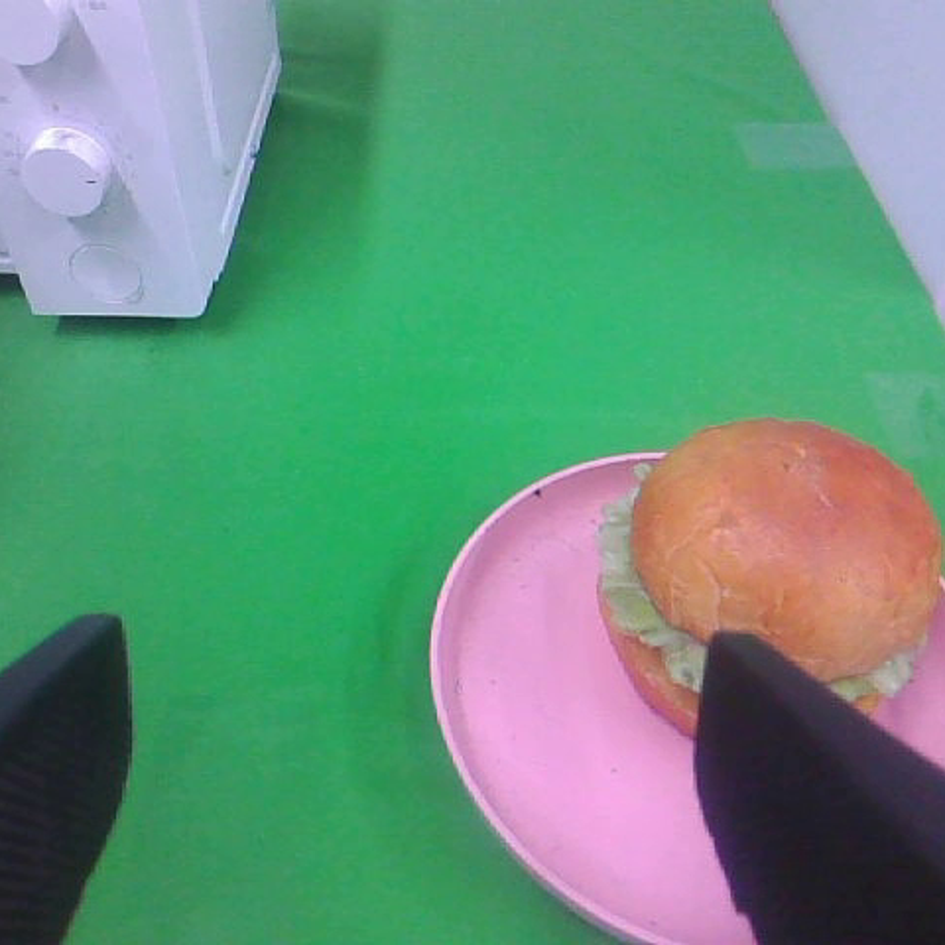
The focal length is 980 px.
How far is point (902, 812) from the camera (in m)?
0.082
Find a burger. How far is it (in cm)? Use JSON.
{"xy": [770, 558], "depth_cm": 28.7}
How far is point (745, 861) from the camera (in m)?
0.108
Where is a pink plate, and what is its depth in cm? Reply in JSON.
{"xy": [540, 729], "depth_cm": 36.5}
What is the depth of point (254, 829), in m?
0.345
